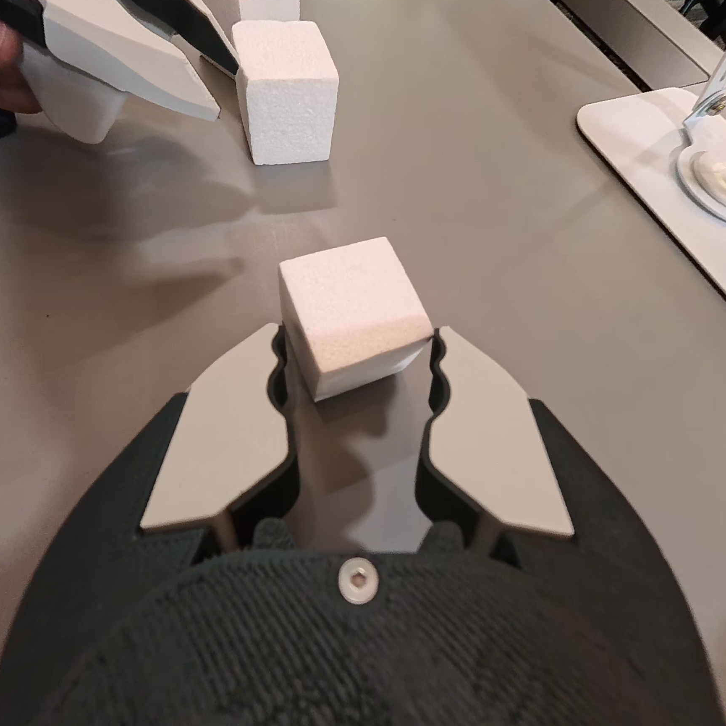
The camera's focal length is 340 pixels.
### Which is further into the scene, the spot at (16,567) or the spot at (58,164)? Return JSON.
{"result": "spot at (58,164)"}

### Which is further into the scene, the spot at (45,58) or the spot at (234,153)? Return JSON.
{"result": "spot at (234,153)"}

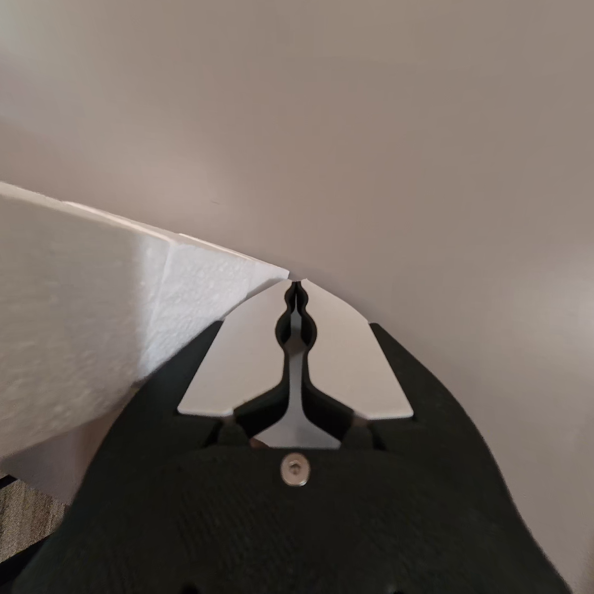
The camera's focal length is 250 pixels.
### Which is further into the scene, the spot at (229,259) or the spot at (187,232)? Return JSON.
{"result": "spot at (187,232)"}

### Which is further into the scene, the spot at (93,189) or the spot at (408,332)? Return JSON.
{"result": "spot at (93,189)"}

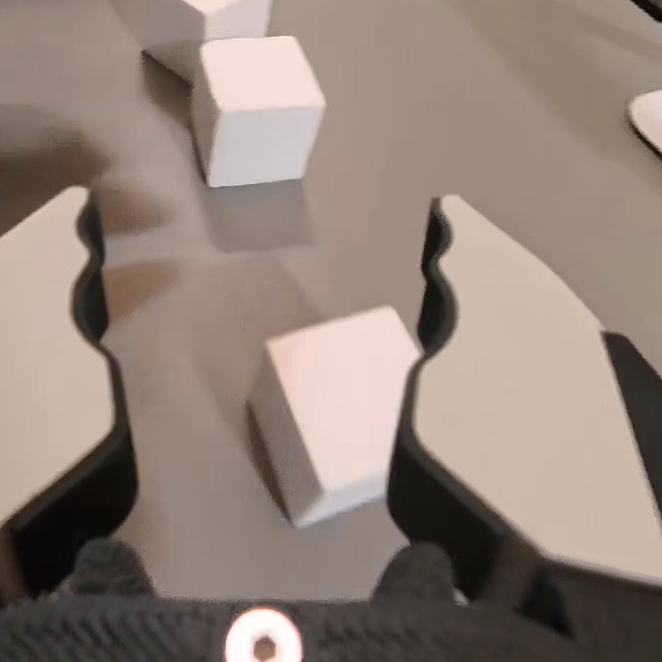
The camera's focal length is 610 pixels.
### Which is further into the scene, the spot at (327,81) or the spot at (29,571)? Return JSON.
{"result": "spot at (327,81)"}

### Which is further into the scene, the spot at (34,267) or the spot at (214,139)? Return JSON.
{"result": "spot at (214,139)"}

